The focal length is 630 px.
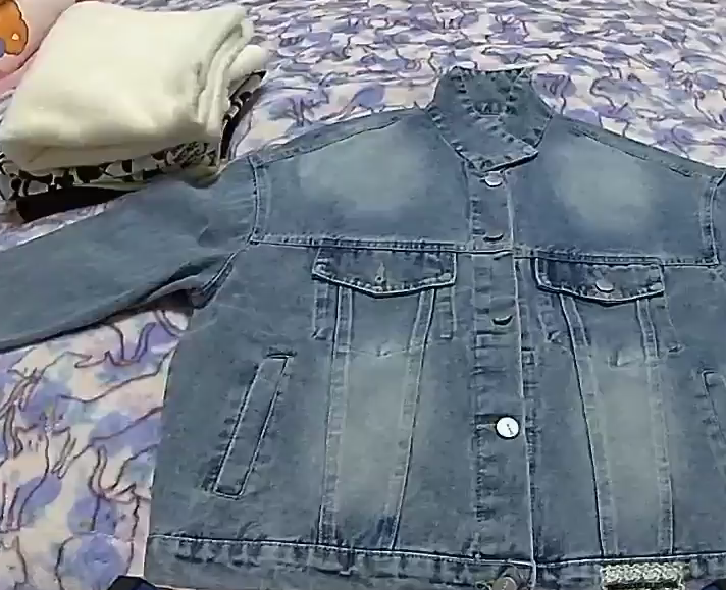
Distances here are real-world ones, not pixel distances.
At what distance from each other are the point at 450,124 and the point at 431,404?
389 mm

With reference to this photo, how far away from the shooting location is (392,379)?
19.62 inches

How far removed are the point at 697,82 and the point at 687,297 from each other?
47.0cm

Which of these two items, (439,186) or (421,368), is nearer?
(421,368)

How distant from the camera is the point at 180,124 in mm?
664

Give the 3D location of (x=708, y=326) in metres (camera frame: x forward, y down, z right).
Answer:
(0.514, 0.020, 0.313)

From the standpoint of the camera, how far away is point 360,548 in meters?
0.407

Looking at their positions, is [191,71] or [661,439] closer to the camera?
[661,439]

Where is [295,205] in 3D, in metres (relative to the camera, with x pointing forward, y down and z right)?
(0.658, -0.095, -0.071)

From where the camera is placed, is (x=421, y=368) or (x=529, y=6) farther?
(x=529, y=6)

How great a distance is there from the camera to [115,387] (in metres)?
0.524

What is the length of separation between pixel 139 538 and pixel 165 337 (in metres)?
0.192

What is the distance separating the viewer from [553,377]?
487mm

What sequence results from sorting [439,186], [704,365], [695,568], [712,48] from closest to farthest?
[695,568], [704,365], [439,186], [712,48]

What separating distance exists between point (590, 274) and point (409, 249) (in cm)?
17.3

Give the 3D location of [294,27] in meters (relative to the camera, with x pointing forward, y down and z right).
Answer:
(1.022, -0.468, -0.125)

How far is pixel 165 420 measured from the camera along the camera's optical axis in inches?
19.41

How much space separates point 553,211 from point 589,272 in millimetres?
93

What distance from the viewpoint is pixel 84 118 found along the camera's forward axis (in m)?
0.665

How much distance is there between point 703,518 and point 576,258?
0.908 ft

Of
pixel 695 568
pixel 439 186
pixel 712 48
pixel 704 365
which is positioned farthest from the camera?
pixel 712 48

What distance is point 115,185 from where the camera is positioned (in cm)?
71.5

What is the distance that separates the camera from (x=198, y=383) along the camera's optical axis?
51.5 centimetres
